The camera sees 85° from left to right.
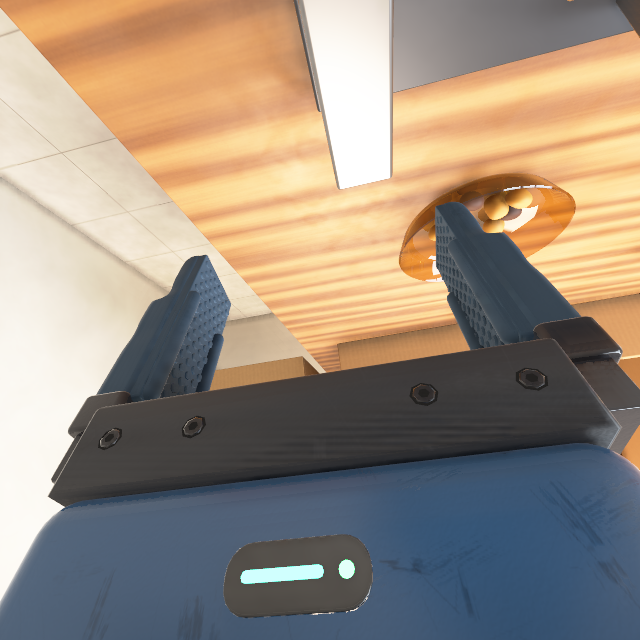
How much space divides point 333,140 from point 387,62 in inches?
1.48

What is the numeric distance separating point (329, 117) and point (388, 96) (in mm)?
25

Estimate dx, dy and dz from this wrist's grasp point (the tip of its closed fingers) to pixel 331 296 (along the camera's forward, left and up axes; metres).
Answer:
(0.432, -0.018, 0.013)

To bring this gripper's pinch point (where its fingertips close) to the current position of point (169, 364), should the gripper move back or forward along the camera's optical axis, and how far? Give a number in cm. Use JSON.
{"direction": "back", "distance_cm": 4.9}

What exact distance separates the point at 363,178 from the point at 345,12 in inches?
2.99

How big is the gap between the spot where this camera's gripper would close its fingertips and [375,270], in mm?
376

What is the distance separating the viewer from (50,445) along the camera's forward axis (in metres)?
1.151

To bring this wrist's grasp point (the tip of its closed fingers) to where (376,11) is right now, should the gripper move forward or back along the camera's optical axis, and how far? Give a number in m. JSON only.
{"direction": "back", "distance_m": 0.038}

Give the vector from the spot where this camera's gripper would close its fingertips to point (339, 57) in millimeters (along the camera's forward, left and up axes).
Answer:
(-26, -6, 68)

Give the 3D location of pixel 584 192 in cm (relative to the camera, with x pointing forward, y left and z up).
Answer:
(39.7, -30.1, 14.5)

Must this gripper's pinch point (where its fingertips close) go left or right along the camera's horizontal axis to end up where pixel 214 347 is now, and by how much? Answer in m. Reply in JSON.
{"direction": "left", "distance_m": 0.043}

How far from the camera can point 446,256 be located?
13.2 centimetres

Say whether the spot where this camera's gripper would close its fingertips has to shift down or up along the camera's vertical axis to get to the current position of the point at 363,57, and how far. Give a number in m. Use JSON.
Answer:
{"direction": "up", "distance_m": 0.069}

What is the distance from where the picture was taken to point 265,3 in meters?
0.198

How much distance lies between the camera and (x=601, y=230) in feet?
1.582

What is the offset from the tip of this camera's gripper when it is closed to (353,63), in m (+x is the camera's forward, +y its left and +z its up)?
(-0.024, -0.011, 0.067)

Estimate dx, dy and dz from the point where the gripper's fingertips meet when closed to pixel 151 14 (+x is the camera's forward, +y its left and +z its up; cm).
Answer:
(4.6, 9.6, 14.6)

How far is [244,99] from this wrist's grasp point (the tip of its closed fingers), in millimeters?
173

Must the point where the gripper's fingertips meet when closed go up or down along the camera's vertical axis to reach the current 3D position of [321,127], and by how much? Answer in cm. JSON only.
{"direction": "up", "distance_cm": 12.7}

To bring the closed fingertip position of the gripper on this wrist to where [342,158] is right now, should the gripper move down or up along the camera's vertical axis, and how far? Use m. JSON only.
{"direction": "up", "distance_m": 0.052}
